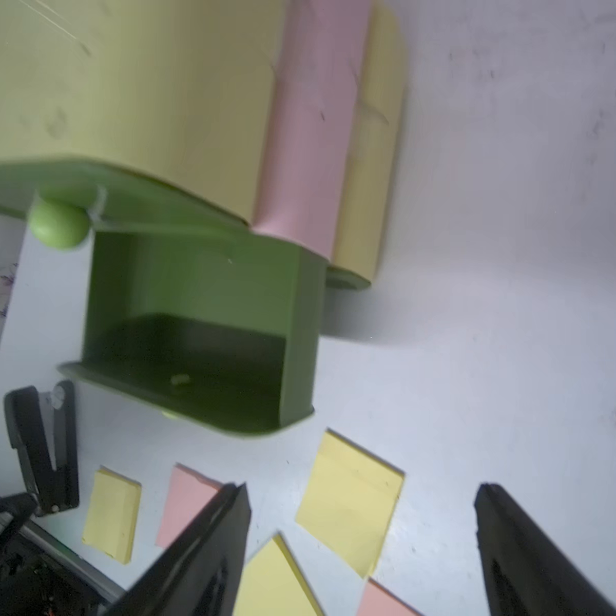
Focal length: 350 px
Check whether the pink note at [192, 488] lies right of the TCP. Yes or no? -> No
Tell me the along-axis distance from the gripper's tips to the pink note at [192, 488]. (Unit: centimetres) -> Approximately 17.6 cm
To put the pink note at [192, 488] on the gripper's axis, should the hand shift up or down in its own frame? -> Down
